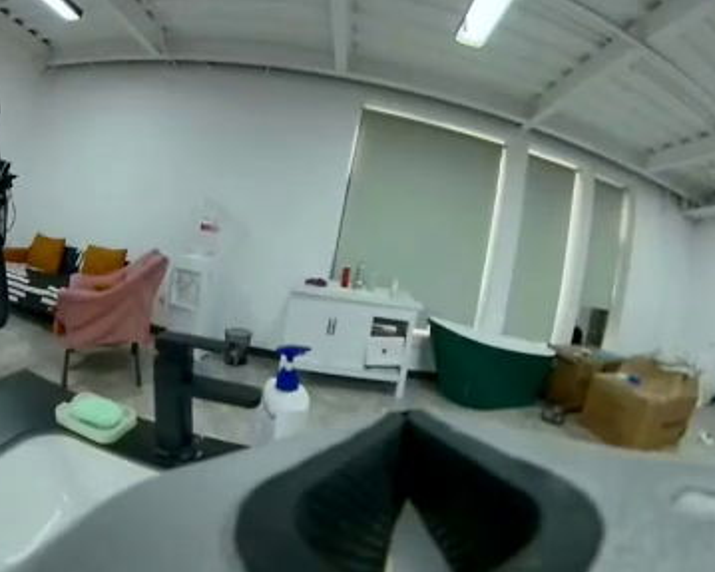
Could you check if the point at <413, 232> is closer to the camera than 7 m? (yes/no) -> yes
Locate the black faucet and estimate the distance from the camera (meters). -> <172, 393>, 0.38 m
